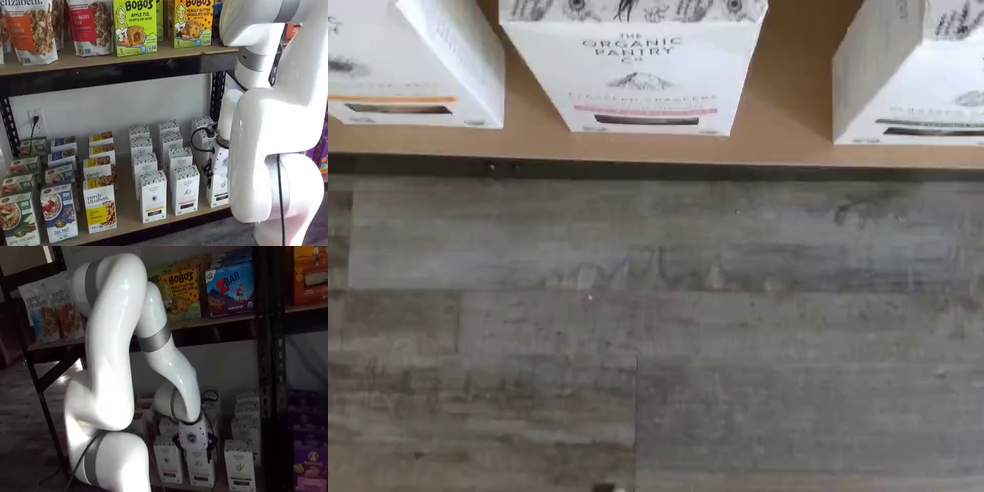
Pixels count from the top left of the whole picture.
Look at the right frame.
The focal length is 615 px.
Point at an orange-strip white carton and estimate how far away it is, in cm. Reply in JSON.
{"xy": [410, 62], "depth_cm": 34.9}
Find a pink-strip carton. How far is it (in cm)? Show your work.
Pixel: (645, 70)
Opposite edges: (529, 68), (749, 68)
Size in pixels = 749 − 529 = 220 px
Real size ≈ 11.9 cm
Depth = focal length × real size ÷ size in pixels = 615 × 11.9 ÷ 220 = 33.3 cm
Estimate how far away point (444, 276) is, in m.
0.525
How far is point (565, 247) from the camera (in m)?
0.525
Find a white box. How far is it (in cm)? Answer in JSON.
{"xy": [926, 77], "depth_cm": 31.8}
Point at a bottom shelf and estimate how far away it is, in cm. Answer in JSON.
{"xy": [788, 102], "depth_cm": 46.2}
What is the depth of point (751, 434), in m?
0.503
